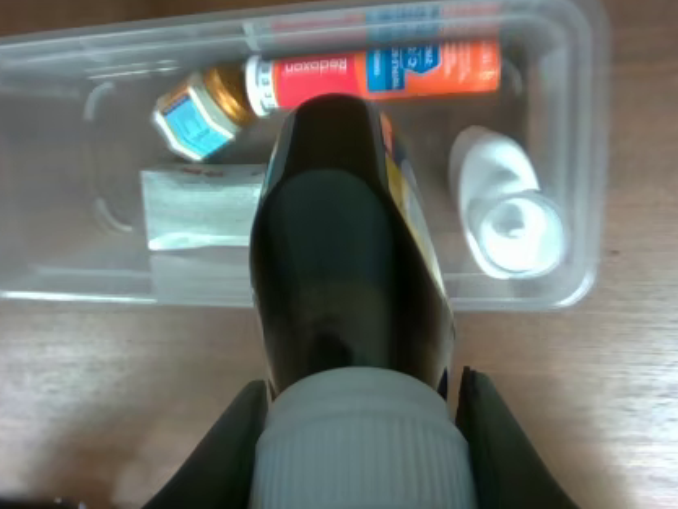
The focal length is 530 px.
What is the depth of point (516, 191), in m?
0.205
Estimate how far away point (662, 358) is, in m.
0.317
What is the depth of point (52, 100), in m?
0.360
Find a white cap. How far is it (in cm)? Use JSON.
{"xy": [363, 443], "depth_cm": 6.6}
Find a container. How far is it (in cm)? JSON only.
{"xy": [41, 100], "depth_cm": 34.3}
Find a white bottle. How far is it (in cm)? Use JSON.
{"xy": [508, 215], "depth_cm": 20.0}
